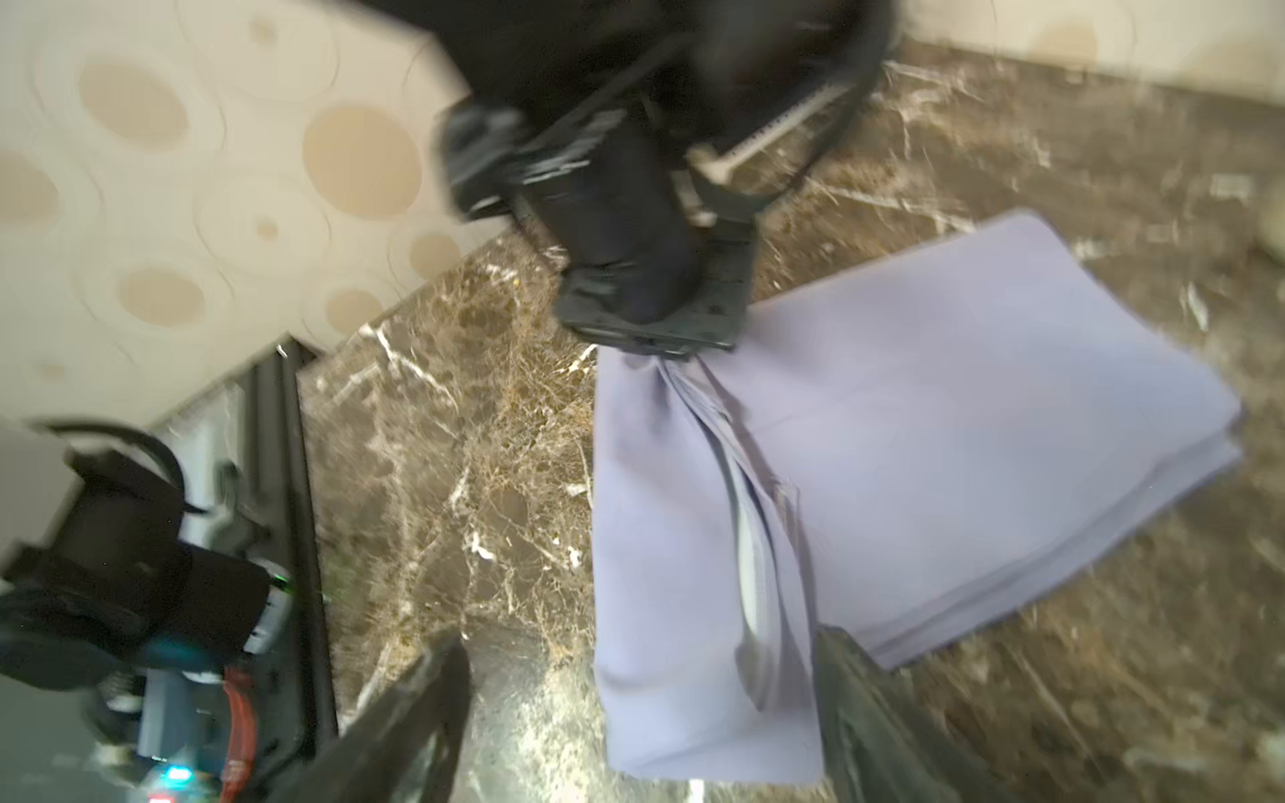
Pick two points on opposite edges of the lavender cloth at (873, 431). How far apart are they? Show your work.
Physical size ≈ 22.0 cm
Opposite edges: (823, 280), (944, 643)
Size in pixels = √((944 − 823)² + (643 − 280)²) = 383 px
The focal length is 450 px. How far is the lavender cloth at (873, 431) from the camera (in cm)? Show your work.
Depth = focal length × physical size ÷ size in pixels = 450 × 22.0 ÷ 383 = 25.8 cm
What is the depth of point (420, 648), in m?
0.269
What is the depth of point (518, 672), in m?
0.247
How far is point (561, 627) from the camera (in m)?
0.253
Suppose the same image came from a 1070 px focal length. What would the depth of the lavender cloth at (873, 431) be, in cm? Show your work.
Depth = focal length × physical size ÷ size in pixels = 1070 × 22.0 ÷ 383 = 61.5 cm
